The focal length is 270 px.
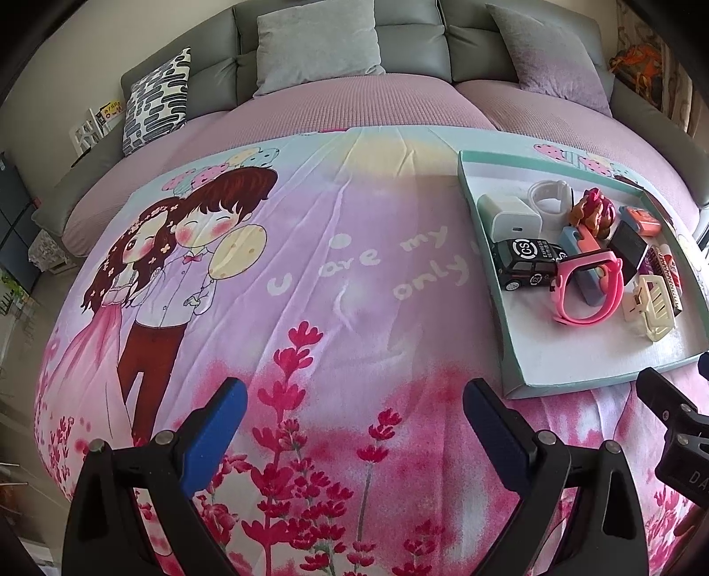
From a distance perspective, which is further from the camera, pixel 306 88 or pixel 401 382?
pixel 306 88

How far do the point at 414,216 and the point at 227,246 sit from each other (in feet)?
0.586

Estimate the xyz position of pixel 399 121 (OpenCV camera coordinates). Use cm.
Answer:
(7.6, -30.4, 37.3)

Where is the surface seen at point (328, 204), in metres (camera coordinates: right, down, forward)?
(-0.024, -0.097, 0.249)

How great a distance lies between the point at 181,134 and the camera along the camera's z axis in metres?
0.640

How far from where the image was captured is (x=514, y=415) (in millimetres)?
77

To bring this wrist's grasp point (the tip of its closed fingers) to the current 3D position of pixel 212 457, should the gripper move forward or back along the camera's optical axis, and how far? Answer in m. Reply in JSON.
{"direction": "back", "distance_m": 0.057}

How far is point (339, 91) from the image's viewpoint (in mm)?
493

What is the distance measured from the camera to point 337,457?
0.135m

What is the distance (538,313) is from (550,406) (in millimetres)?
65

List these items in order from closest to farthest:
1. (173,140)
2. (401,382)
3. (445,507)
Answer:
1. (445,507)
2. (401,382)
3. (173,140)

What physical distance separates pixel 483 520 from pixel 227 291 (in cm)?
24.4

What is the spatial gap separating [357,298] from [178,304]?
0.163m

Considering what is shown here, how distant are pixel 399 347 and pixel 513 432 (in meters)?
0.101

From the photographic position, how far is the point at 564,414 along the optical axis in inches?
4.77

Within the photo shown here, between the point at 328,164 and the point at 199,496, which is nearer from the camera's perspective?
the point at 199,496

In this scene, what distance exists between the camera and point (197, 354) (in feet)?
0.599

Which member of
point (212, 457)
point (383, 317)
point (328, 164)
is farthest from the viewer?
point (328, 164)

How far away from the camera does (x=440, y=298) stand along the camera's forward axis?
0.593 feet

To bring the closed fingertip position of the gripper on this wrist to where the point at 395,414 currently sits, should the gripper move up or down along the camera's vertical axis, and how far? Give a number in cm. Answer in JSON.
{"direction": "down", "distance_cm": 2.7}

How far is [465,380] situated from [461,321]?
41 millimetres

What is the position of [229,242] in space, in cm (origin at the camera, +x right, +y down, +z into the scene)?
(-12.2, -6.2, 24.5)

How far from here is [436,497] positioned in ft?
0.372

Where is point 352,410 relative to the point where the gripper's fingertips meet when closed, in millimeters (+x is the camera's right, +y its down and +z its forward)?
(0, 26, 19)

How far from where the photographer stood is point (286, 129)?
16.19 inches

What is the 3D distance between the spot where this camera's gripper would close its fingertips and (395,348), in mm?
45
